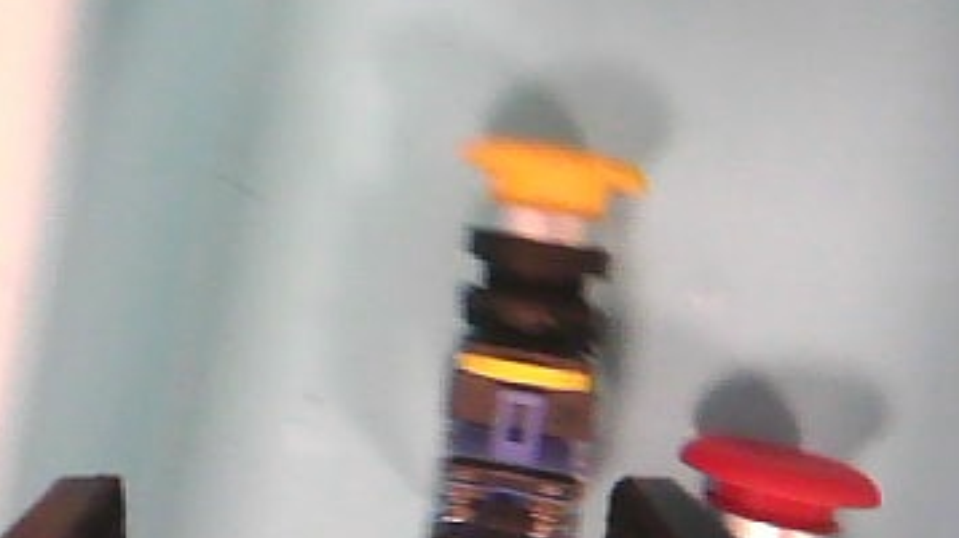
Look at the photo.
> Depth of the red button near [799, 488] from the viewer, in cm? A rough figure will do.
About 24 centimeters.
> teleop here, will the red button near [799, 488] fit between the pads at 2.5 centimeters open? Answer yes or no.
Yes.
